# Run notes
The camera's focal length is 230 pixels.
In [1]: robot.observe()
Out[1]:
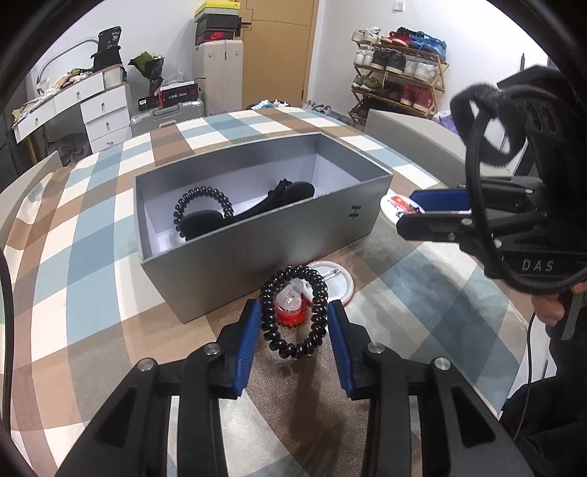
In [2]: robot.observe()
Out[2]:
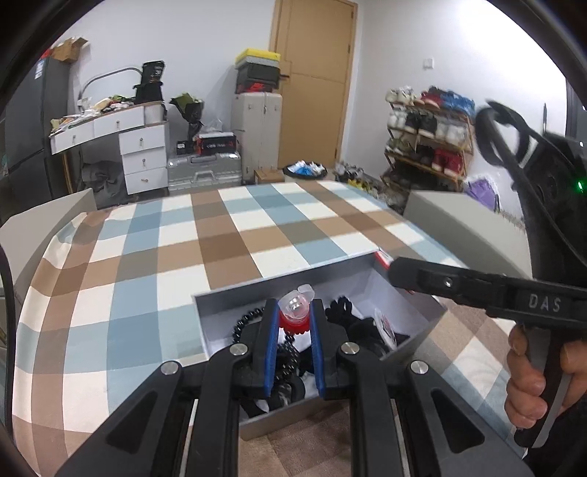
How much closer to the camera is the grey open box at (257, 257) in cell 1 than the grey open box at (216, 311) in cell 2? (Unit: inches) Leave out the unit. 1.3
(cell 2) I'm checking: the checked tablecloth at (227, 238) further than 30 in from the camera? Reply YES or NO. NO.
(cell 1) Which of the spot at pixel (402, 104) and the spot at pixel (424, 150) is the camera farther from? spot at pixel (402, 104)
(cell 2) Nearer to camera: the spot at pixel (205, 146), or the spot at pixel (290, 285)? spot at pixel (290, 285)
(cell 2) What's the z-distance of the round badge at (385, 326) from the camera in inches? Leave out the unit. 6.8
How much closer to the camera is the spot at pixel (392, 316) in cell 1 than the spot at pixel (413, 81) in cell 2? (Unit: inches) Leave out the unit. 44.3
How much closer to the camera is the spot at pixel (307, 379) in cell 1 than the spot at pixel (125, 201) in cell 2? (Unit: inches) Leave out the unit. 47.6
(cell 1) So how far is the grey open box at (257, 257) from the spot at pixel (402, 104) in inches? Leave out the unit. 59.6
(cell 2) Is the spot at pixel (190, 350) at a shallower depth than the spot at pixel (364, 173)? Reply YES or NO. YES.
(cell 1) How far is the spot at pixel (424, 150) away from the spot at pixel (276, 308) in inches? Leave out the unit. 16.9
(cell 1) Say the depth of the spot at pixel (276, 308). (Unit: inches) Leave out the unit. 5.4
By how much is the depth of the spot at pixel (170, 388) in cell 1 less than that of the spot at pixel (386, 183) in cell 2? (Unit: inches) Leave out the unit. 61.7
